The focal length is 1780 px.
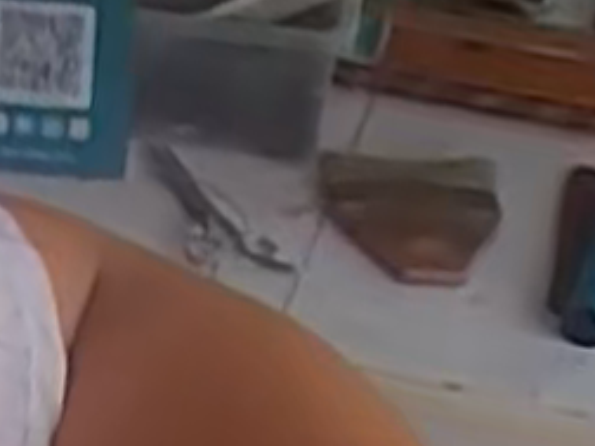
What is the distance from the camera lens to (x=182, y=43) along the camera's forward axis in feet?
3.678

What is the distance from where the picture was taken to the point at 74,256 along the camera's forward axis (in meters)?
0.337

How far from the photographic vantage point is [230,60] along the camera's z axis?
1123 millimetres

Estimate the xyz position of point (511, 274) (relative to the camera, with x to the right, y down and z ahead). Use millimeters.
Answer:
(128, 32, 1079)

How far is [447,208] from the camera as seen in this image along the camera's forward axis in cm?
110.3

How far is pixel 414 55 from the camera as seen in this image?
1.243 m

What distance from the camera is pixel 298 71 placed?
1.119 meters

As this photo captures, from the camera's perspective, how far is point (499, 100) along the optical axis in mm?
1252

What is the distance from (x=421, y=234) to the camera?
1076 millimetres

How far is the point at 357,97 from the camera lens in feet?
4.183
